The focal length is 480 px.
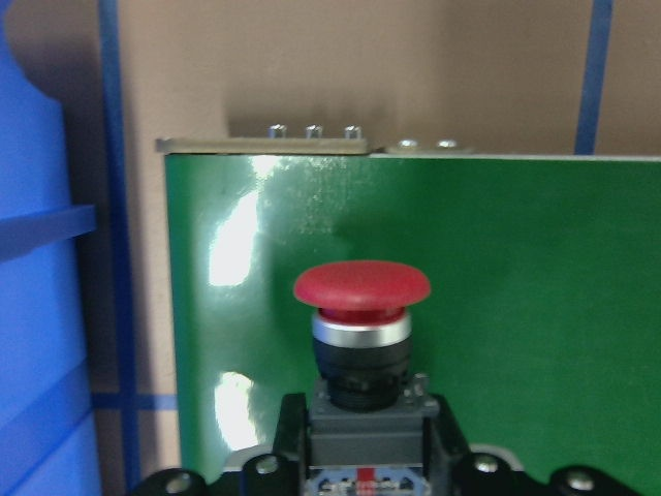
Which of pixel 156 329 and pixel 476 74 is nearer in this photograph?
pixel 476 74

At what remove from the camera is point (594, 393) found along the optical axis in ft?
0.647

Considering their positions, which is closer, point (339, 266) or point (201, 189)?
point (339, 266)

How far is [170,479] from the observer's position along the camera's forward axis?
0.103 m

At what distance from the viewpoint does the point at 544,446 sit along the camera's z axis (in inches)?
7.94

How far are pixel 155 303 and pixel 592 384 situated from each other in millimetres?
217

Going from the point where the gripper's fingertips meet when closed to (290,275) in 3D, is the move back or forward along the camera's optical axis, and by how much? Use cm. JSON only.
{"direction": "forward", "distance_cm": 3.0}

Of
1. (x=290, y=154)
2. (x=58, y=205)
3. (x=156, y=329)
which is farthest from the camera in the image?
(x=156, y=329)

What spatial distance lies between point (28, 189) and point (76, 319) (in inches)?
3.07

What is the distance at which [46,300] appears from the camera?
22.8cm

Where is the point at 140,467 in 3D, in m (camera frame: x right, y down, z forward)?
(-0.115, 0.130, 0.285)

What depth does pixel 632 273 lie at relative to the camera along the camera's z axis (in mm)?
188

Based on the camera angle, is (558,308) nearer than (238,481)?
No

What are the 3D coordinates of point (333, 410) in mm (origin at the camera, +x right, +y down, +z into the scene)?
(0, 47, 141)

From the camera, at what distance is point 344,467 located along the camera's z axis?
0.456 ft

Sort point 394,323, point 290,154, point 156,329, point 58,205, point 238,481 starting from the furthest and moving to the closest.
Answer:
1. point 156,329
2. point 58,205
3. point 290,154
4. point 394,323
5. point 238,481

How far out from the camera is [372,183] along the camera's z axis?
0.182 metres

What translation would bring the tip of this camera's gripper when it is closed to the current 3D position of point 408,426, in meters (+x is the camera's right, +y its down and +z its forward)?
(0.009, -0.007, -0.023)

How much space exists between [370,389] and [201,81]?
0.178 metres

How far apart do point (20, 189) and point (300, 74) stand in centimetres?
13.7

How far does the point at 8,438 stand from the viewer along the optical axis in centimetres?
20.1

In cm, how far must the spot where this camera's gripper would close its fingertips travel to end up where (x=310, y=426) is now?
2.8

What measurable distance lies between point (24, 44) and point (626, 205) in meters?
0.286

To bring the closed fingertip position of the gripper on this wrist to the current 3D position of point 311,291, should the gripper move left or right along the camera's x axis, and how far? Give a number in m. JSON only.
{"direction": "left", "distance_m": 0.019}

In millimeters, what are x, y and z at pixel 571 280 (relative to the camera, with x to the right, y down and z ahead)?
(94, 12, 189)

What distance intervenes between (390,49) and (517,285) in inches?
5.11

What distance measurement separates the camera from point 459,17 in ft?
0.761
